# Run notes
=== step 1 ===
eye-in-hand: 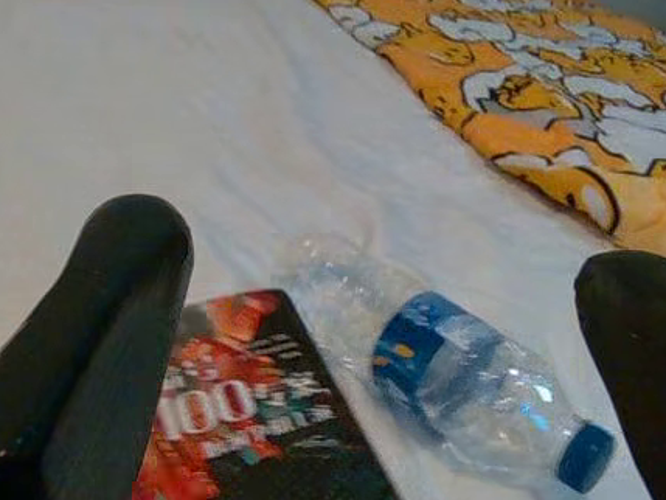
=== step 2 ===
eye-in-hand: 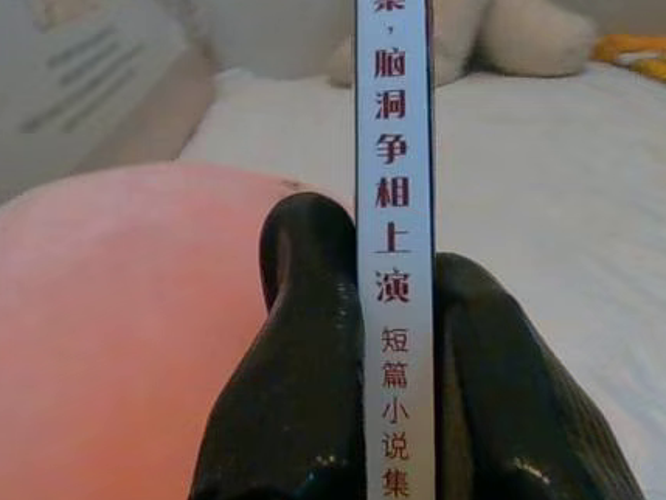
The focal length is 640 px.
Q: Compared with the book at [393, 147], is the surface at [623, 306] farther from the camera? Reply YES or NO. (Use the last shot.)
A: YES
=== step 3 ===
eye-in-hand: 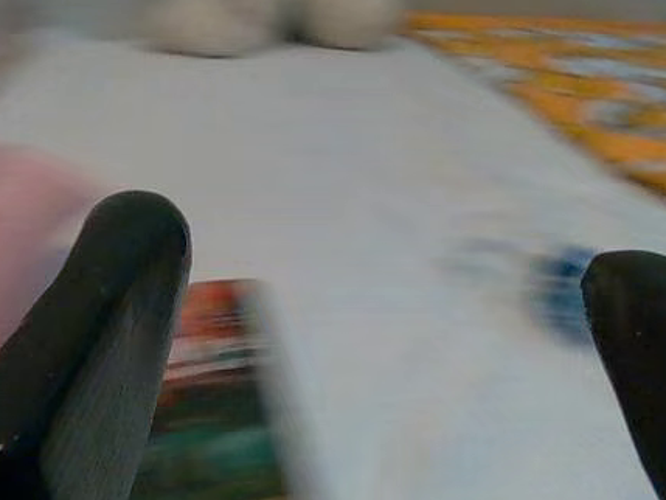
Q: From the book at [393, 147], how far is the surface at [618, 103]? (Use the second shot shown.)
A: 38.0 in
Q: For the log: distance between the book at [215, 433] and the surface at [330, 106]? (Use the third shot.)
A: 24.1 in
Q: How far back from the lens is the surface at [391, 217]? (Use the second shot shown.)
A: 3.1 in
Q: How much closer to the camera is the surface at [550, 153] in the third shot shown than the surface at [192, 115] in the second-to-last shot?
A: 6.9 in
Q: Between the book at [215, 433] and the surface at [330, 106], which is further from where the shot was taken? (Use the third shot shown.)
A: the surface at [330, 106]
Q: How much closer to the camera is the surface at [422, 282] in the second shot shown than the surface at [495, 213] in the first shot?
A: 18.1 in
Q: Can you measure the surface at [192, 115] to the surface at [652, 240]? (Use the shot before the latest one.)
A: 25.8 in
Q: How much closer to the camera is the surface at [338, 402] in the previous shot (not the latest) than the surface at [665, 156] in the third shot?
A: 25.2 in
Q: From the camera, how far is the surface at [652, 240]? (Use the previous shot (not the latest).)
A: 22.0 in
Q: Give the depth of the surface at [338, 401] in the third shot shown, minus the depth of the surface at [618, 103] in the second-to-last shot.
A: -20.9 in
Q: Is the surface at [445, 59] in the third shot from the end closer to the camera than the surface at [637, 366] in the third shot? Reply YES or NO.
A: NO
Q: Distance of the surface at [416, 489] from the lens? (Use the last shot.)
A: 13.6 in
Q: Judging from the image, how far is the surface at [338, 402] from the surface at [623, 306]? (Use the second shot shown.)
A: 18.0 in
